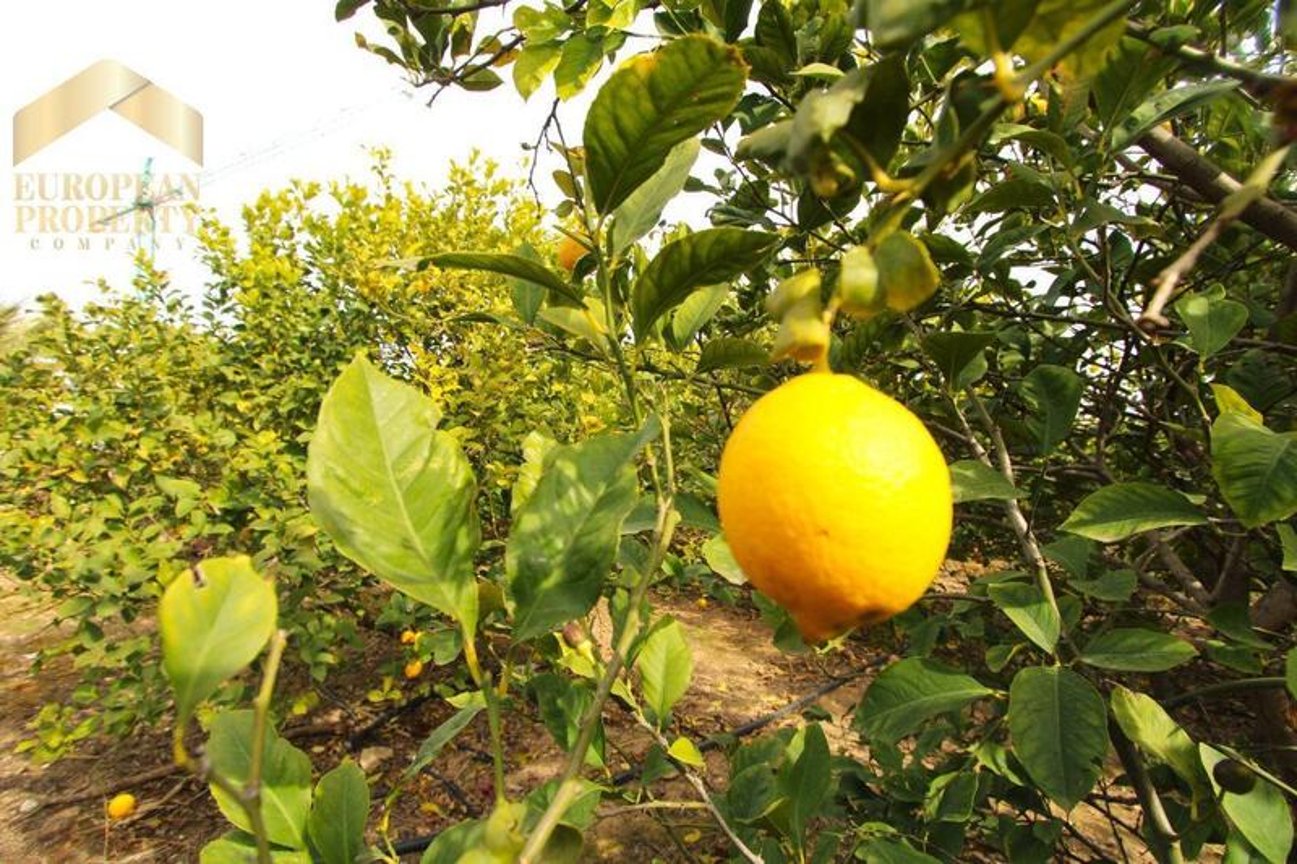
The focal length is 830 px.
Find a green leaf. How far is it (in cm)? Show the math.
Position in the image: (394, 490)
Endpoints: (339, 376), (466, 626)
Size in the image = sqrt((466 - 339)**2 + (626 - 376)**2) = 280 px
Actual size ~ 9.5 cm
Distance from the camera = focal length * actual size / size in the image = 830 * 9.5 / 280 = 28.2 cm
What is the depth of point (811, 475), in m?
0.249
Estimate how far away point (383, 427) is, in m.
0.285
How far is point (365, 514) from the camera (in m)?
0.278
